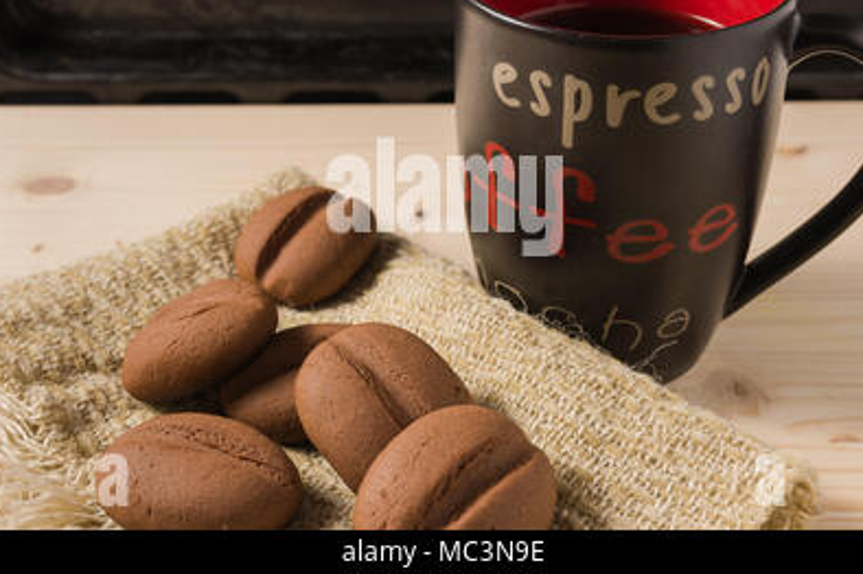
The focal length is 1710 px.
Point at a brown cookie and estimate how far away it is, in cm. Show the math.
Location: (198, 476)
Edges: (97, 472), (301, 485)
Apparent size = √((301 - 97)² + (485 - 472)²) = 204 px
Actual size ≈ 4.8 cm
Distance = focal length · actual size / apparent size = 1710 · 4.8 / 204 = 40.2 cm
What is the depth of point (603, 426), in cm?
42.4
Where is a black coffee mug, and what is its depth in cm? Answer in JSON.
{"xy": [645, 125], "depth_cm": 41.3}
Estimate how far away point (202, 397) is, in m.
0.446
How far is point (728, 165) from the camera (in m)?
0.424
